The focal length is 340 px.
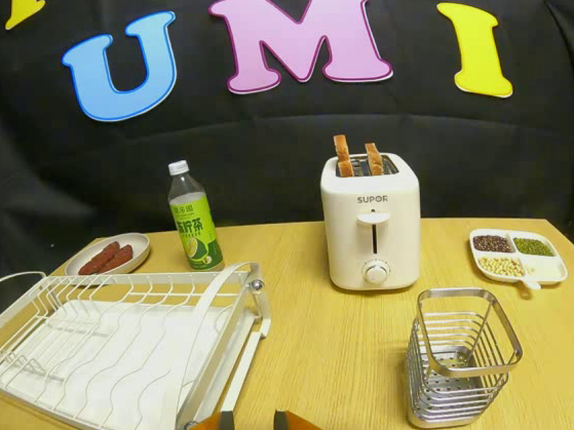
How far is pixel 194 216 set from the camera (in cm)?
49.2

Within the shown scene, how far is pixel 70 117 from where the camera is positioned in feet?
2.332

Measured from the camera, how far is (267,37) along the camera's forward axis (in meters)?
0.615

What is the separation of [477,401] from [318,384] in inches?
6.12

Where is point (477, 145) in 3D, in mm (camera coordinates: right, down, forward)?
(434, -206, 669)

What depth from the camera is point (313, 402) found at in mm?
260

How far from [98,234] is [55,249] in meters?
0.195

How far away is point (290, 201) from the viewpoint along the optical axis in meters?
0.755

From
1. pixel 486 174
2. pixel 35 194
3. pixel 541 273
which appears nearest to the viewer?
pixel 541 273

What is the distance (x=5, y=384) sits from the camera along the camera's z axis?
28.7 centimetres

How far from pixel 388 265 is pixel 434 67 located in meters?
0.537

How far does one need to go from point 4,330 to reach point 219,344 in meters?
0.497

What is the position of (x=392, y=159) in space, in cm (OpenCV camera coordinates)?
(15.8, -10.0, 48.5)

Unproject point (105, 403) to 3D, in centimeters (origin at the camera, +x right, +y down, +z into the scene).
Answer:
(-19.3, 22.1, 26.3)

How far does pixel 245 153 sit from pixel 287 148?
89 millimetres

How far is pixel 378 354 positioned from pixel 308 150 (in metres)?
0.510

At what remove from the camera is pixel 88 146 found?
0.741 metres

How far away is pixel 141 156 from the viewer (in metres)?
0.743

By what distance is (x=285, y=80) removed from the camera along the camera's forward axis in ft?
2.139

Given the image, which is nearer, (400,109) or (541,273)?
(541,273)

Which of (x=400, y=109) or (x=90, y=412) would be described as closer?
(x=90, y=412)

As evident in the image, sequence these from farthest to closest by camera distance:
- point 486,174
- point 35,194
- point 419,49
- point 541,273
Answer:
1. point 35,194
2. point 486,174
3. point 419,49
4. point 541,273

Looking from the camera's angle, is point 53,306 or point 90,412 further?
point 53,306
